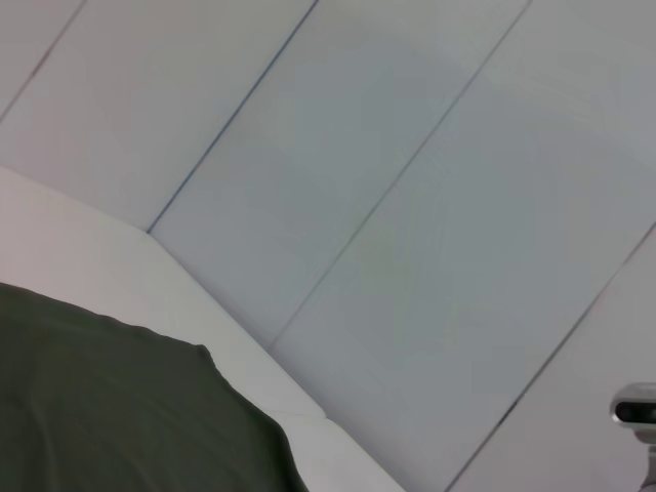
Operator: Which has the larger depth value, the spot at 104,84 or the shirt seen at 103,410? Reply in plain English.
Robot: My answer is the spot at 104,84.
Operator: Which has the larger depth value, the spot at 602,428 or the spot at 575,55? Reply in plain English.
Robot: My answer is the spot at 575,55.
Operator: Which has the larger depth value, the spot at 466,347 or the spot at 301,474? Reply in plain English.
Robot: My answer is the spot at 466,347.
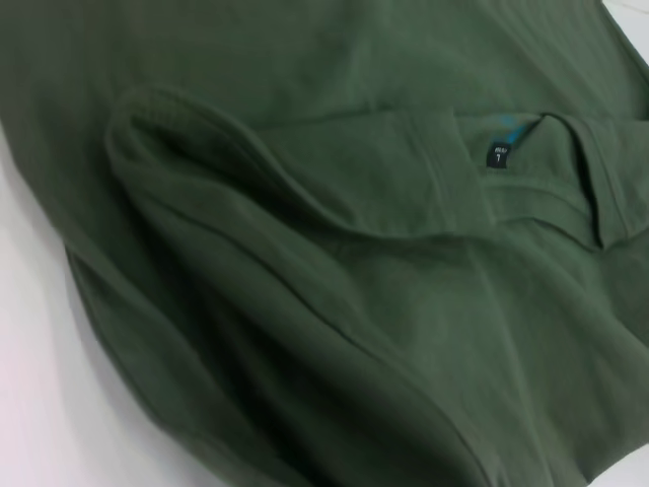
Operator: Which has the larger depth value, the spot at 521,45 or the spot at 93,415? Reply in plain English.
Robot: My answer is the spot at 521,45.
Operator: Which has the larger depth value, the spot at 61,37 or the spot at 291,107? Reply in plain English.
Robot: My answer is the spot at 291,107.
